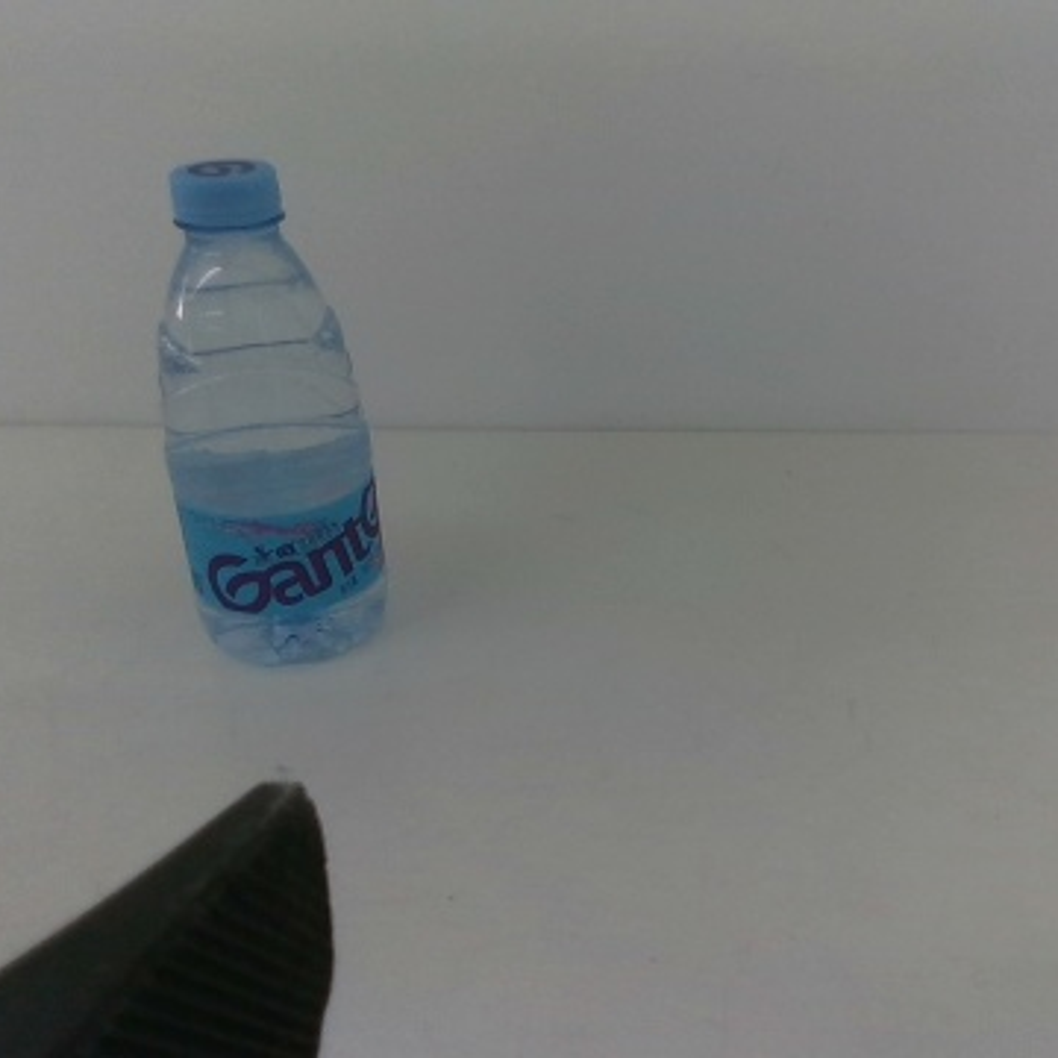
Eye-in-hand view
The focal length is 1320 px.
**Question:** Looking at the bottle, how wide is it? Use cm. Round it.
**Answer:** Width-wise, the bottle comes in at 6 cm.

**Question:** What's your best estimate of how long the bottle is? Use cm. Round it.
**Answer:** The longest side of the bottle is approximately 16 cm.

